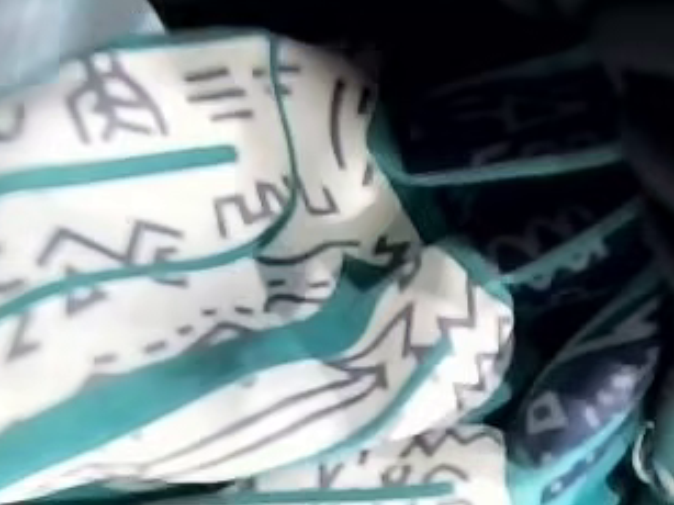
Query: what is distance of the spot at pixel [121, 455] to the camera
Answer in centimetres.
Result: 7.6 centimetres.
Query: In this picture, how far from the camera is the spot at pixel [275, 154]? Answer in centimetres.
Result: 7.6 centimetres.
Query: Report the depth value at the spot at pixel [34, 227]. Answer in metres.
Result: 0.077 metres.
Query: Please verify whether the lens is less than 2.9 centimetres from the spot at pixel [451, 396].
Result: No.
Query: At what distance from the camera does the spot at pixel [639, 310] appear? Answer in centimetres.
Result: 7.1 centimetres.
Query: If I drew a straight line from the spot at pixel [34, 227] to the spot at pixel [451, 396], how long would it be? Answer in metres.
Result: 0.044 metres.
